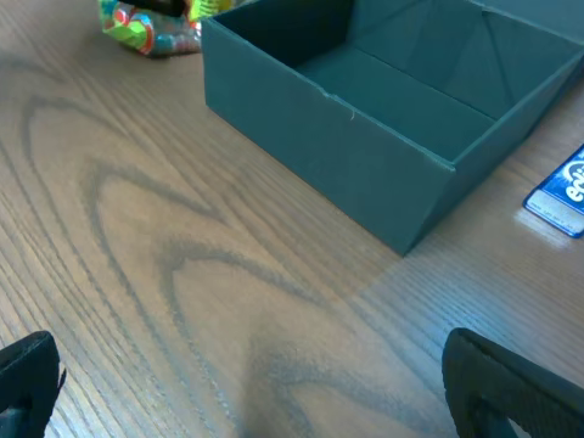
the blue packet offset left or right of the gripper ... Right: 0.212 meters.
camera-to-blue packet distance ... 0.254 meters.
